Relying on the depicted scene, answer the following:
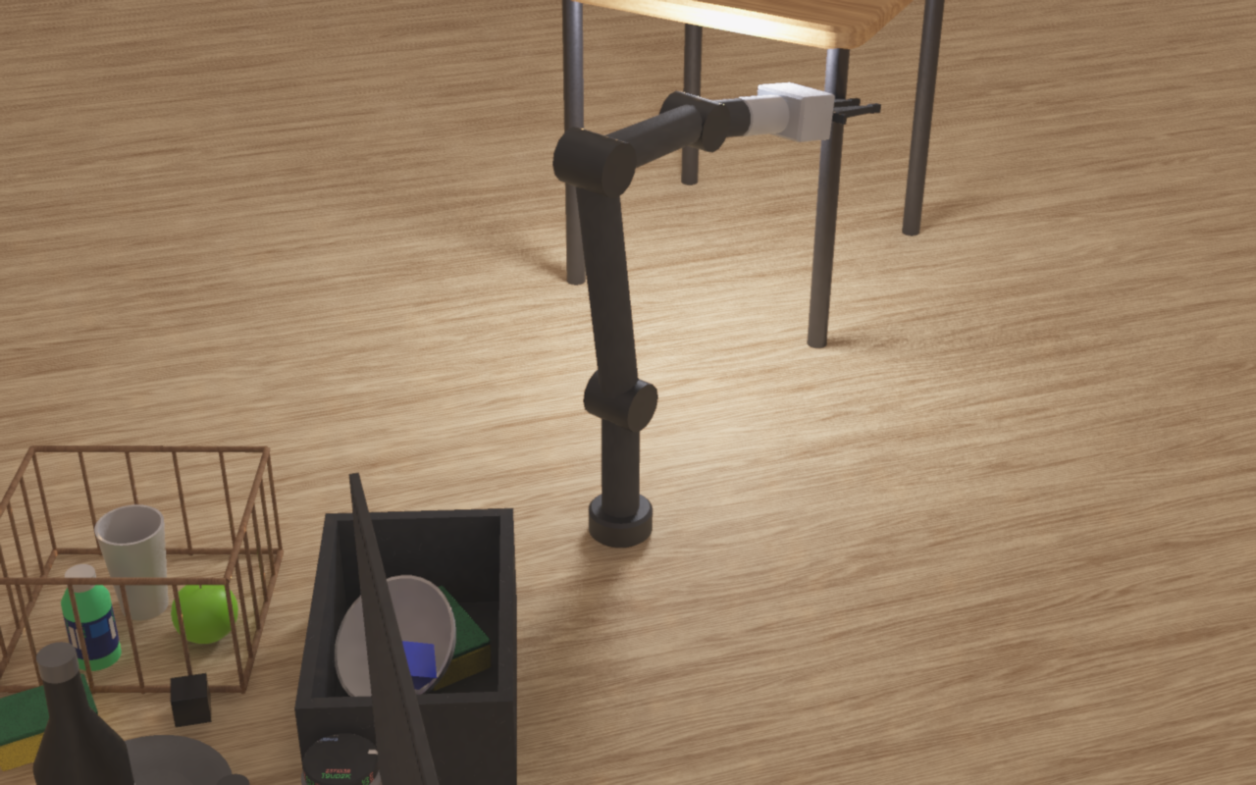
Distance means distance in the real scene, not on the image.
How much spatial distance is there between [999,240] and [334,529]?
1.258 m

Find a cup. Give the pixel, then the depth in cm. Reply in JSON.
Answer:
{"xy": [135, 556], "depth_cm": 179.0}

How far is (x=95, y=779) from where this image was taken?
1.384 metres

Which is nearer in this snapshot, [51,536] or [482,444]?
[51,536]

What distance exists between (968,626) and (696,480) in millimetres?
393

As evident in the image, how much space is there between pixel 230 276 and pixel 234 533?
67.8 centimetres

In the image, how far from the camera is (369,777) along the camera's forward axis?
5.001 feet

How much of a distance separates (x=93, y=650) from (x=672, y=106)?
0.863 metres

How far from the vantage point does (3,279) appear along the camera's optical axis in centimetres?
249.1

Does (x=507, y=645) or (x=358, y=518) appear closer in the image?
(x=358, y=518)

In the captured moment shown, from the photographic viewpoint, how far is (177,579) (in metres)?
1.669

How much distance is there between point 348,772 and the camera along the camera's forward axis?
1.522m

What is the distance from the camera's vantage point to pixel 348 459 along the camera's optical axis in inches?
82.88

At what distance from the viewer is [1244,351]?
2.332m

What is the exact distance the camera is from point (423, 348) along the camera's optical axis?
233.0cm

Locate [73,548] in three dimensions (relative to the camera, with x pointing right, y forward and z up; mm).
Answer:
(-633, 1940, -177)

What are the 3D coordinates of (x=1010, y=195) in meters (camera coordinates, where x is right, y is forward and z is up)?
(0.615, 2.739, 0.317)
